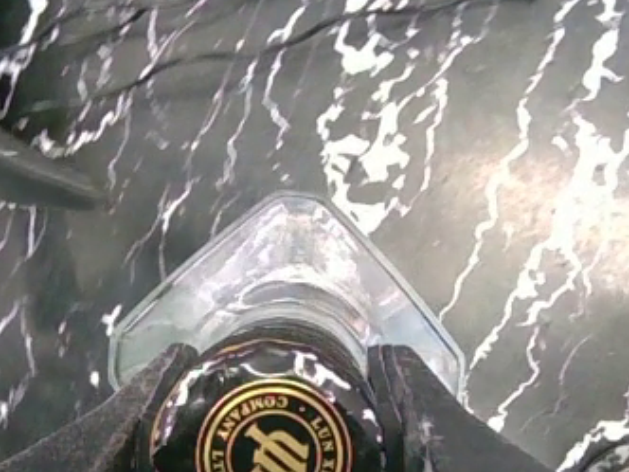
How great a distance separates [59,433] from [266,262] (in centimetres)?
9.1

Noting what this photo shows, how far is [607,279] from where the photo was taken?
397 millimetres

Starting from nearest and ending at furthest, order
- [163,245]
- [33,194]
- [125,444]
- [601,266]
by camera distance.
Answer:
[125,444] → [33,194] → [601,266] → [163,245]

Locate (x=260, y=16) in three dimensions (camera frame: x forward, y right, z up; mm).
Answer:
(446, -29, 118)

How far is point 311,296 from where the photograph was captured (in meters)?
0.165

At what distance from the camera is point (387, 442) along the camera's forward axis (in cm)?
11.1

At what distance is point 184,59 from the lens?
45.4 centimetres

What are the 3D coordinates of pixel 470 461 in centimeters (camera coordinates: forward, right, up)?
(8.8, 1.7, -2.4)

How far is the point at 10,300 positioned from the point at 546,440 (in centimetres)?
30.5

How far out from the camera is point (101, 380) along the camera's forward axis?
1.502 ft

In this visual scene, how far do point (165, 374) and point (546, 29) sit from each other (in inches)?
13.46

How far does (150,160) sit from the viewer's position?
0.457 m

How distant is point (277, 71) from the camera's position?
0.442 m

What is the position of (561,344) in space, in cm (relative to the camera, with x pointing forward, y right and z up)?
(40.1, 12.2, -5.3)

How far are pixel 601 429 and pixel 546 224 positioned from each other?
10.3cm

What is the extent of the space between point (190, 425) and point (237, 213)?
346mm

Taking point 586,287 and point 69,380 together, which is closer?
point 586,287

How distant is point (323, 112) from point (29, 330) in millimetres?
208

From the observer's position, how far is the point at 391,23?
0.429 metres

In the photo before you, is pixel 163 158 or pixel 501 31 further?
pixel 163 158

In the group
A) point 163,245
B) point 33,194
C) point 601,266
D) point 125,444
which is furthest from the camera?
point 163,245

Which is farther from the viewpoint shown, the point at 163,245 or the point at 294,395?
the point at 163,245

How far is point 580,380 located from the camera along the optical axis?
39.7 centimetres
